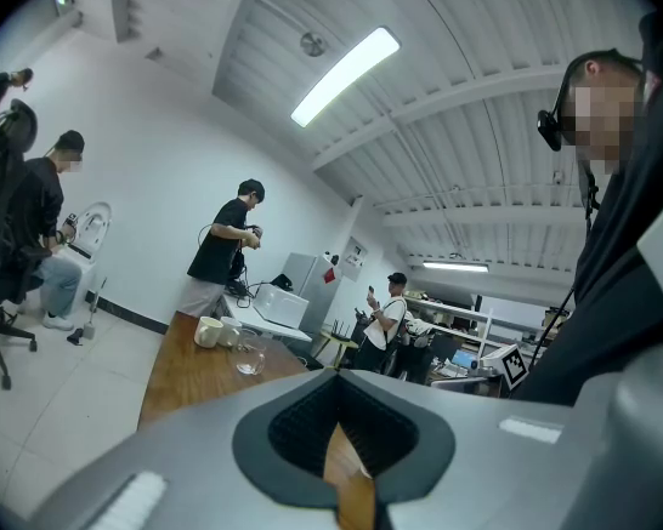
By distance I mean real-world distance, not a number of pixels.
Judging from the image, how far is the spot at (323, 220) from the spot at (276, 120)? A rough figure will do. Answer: Around 148 centimetres.
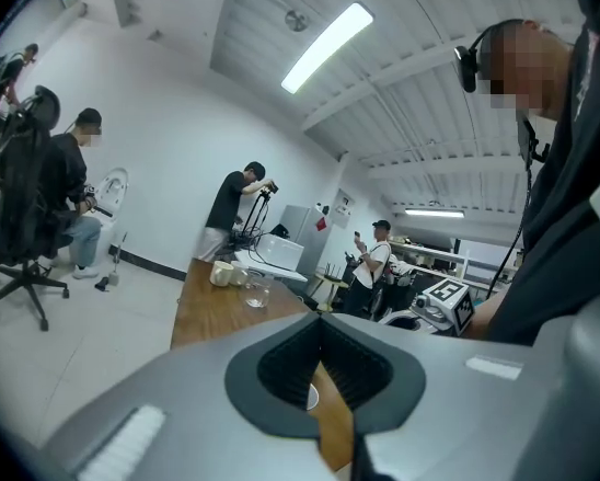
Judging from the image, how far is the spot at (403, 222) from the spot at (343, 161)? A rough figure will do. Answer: Around 227 centimetres.
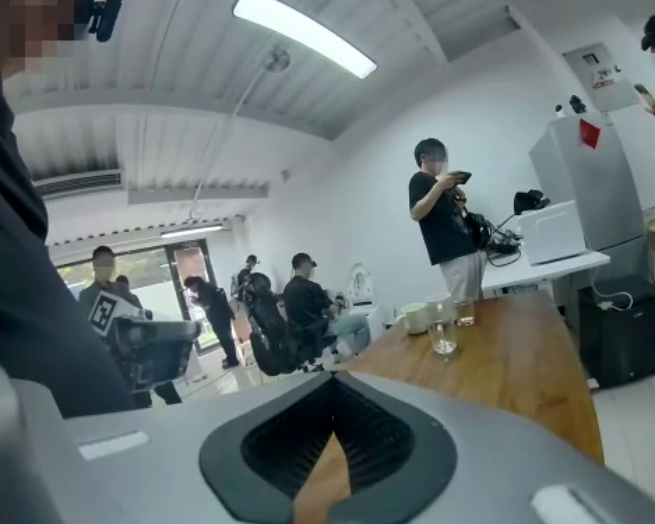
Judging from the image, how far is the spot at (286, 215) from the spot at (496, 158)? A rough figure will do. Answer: Around 300 centimetres.
